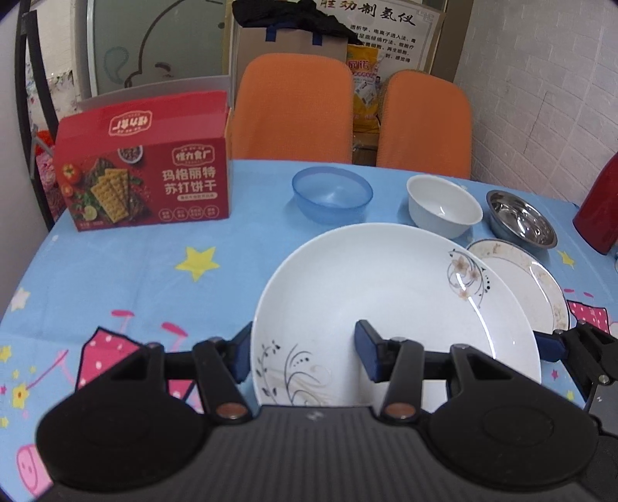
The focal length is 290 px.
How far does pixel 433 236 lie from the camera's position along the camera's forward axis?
187 mm

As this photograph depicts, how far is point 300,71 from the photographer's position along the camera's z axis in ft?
2.383

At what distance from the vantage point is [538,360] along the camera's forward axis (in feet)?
0.430

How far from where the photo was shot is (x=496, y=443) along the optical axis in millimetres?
43

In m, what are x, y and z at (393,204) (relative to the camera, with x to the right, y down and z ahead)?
(0.111, -0.080, 0.417)

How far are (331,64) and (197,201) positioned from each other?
67.4cm

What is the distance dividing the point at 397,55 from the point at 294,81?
2.290 feet

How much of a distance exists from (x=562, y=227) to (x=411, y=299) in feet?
1.919

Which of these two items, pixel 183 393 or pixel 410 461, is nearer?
pixel 410 461

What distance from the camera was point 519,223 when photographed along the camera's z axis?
0.408 meters

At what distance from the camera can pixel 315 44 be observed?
0.880m

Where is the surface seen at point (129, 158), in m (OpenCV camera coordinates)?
(-0.208, -0.109, 0.253)

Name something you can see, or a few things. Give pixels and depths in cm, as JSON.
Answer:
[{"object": "big plate", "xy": [386, 294], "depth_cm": 17.5}]

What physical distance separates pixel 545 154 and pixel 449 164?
37.0 centimetres

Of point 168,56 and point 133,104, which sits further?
point 168,56

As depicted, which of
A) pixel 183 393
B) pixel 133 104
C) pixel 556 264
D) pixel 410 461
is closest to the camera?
pixel 410 461

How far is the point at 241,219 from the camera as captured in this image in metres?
0.349

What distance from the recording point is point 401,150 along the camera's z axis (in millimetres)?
885
